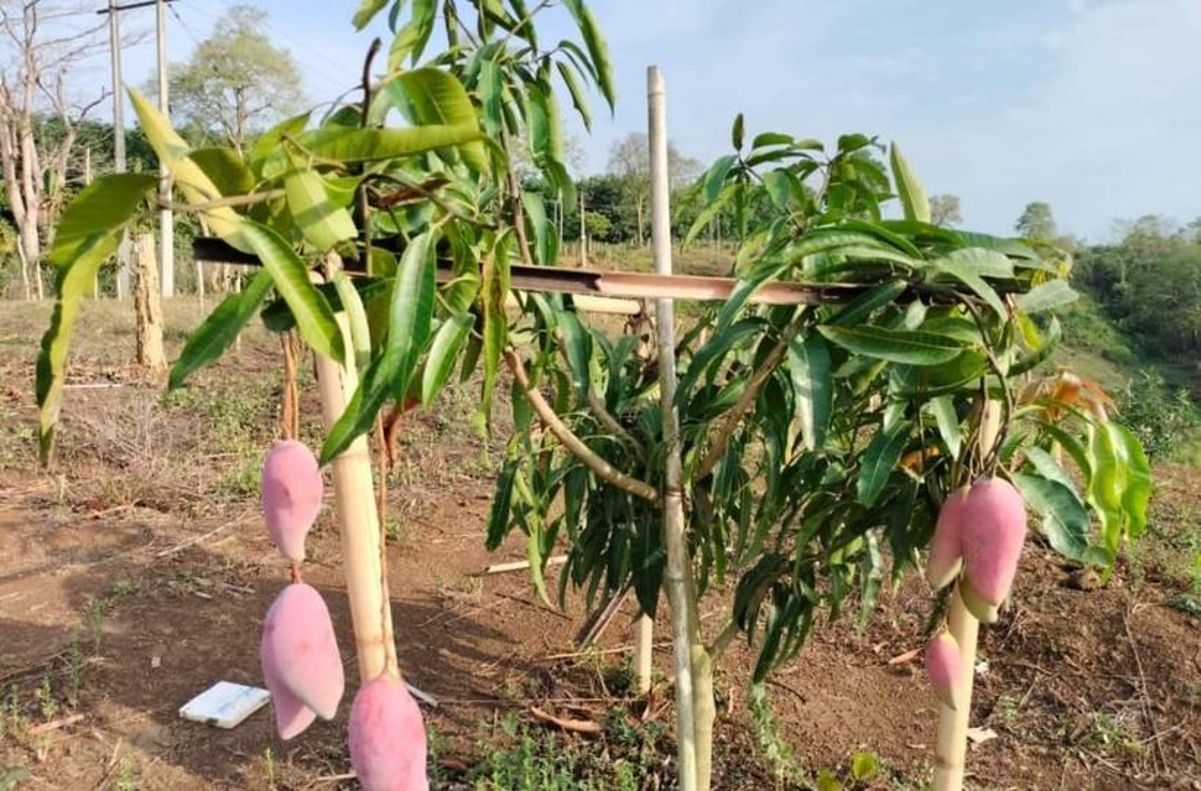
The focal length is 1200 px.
Test: the bamboo stake seen at (358, 522) width greater than 0.02 metres? Reply YES or NO.
Answer: YES.
Determine whether the pink mango fruit seen at (302, 651) is narrower than 0.051 metres. Reply YES or NO.
Answer: NO.
What is the direct line distance between the mango leaf seen at (76, 279) and the horizontal bamboo crossbar seen at (608, 284), in metres? Round it. Leave out the unit.
Answer: 0.6
Identify the larger of the pink mango fruit seen at (302, 651) and the mango leaf seen at (76, 279).
Answer: mango leaf
Which would the camera see as farther away: the pink mango fruit seen at (302, 651) or the tree branch seen at (746, 400)?
Answer: tree branch
